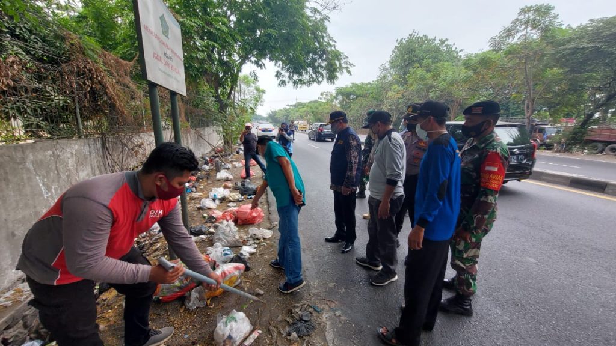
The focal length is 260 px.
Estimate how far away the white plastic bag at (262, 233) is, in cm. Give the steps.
Edges: (248, 232), (272, 235)
Actual size ≈ 34.3 cm
Size in pixels = √((272 - 248)² + (235 - 232)²) = 24 px
Distance from the camera = focal length × actual size / size in pixels = 260 × 34.3 / 24 = 371.6 cm
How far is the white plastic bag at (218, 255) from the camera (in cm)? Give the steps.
Edges: (207, 247), (229, 261)
Actual size ≈ 29.0 cm
Size in pixels = √((229 - 207)² + (261 - 247)²) = 26 px
Distance from the camera = focal length × actual size / size in pixels = 260 × 29.0 / 26 = 290.0 cm
